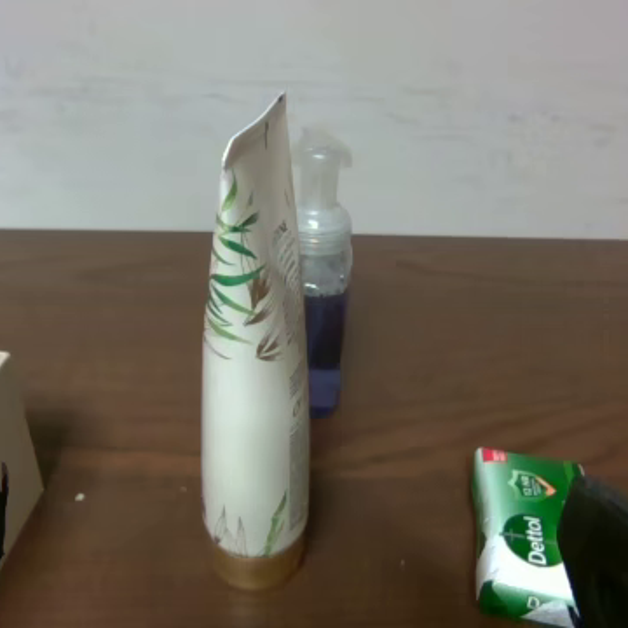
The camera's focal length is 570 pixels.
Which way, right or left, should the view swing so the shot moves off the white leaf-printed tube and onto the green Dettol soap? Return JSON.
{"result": "right"}
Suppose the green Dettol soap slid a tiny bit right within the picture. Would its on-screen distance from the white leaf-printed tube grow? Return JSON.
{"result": "yes"}
